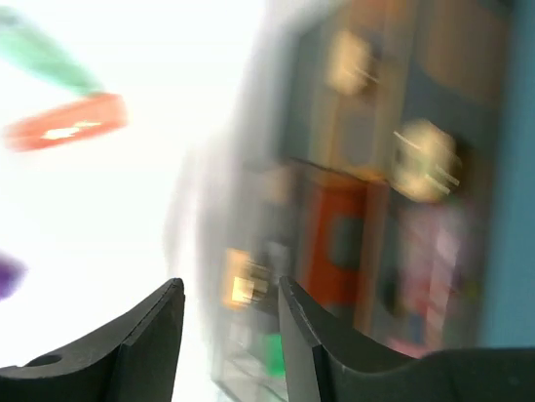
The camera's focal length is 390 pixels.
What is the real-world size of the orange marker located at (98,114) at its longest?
Approximately 3.6 in.
